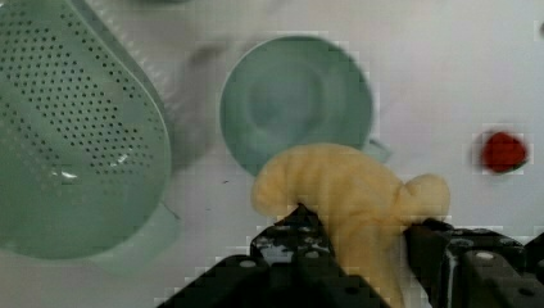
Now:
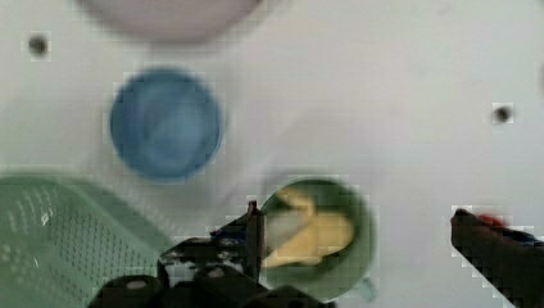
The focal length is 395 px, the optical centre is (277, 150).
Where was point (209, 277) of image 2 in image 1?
on the gripper
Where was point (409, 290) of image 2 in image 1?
out of view
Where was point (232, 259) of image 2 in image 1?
on the gripper
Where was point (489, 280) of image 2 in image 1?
on the gripper
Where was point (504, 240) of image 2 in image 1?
on the gripper
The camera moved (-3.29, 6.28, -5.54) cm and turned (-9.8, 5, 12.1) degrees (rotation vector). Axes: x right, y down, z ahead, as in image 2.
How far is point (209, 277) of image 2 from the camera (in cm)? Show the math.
Same point in image 1: it moves with the camera, so can't triangulate
Depth by eye ≈ 9.9 cm
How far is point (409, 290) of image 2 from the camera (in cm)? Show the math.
Same point in image 1: out of view, so can't triangulate
Depth by eye ≈ 42.4 cm
